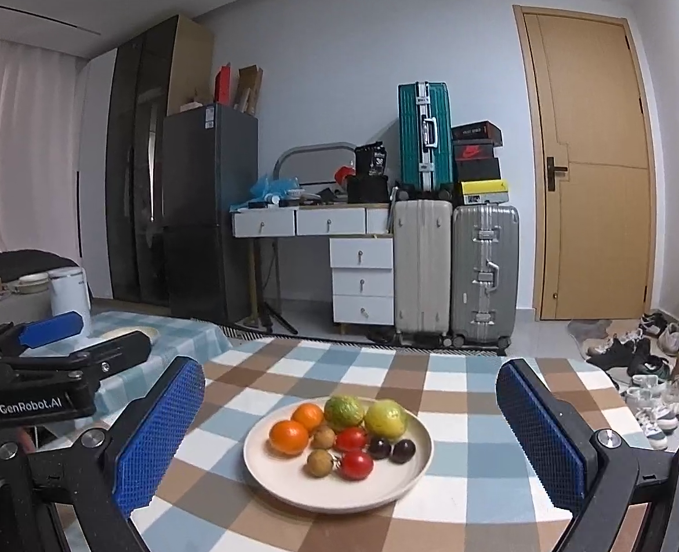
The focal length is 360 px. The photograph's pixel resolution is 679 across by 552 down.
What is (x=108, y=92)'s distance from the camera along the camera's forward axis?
7.588 ft

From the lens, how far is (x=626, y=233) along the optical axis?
176.4cm

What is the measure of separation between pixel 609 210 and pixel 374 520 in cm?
237.4

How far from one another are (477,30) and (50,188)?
3673 millimetres

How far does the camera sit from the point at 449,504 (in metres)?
0.262

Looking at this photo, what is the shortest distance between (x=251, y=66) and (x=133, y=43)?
1166 mm

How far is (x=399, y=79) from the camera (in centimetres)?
205.4

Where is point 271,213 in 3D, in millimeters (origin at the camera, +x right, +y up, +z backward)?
(-382, 347, -1939)

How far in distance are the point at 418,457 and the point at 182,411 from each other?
0.305 meters

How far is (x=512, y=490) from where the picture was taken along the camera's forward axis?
0.263 metres

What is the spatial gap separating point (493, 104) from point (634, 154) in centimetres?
105.7

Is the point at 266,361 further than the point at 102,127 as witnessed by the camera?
No

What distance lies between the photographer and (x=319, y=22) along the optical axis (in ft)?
6.985

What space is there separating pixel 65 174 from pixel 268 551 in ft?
11.617

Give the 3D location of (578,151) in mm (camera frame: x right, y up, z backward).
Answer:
(1517, 778, -1783)

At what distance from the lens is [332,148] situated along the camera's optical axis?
2239 mm

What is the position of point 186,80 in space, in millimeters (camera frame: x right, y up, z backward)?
(-1174, 1460, -2220)

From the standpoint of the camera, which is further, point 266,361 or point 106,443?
point 266,361

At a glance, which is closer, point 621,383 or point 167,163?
point 621,383

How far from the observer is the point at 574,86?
1.700 m

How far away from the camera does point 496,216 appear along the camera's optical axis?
1.584 metres

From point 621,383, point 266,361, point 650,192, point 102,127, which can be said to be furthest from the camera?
point 102,127

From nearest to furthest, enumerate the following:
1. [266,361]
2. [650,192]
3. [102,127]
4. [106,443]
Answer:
[106,443], [266,361], [650,192], [102,127]
